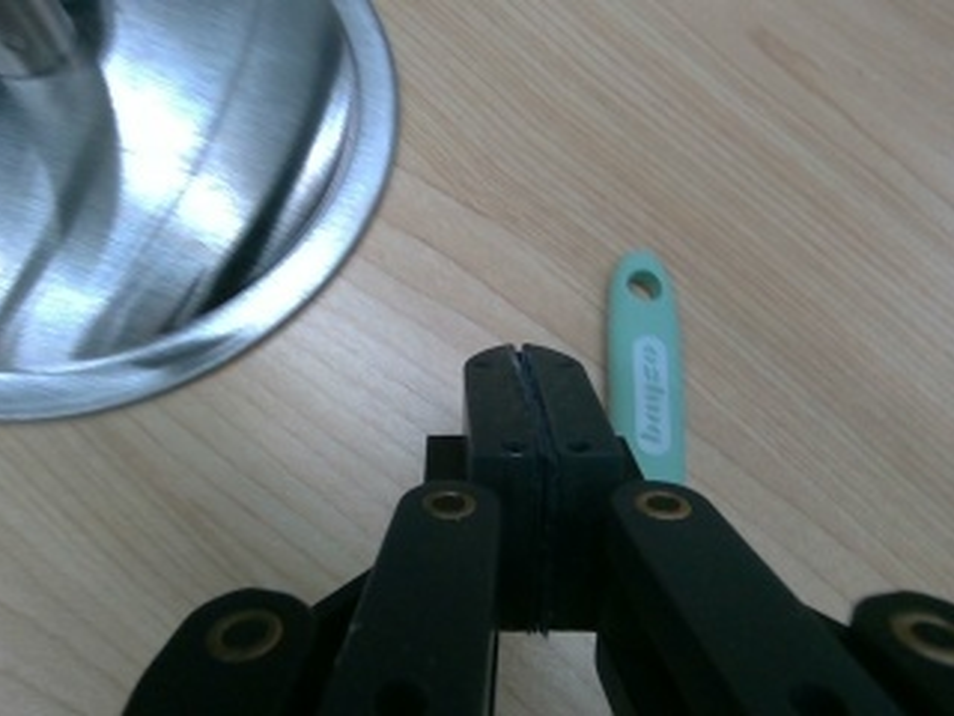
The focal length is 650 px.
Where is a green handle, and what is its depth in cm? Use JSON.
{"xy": [645, 365], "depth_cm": 13.3}
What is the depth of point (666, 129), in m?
0.159
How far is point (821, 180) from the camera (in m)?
0.158
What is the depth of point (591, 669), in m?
0.119
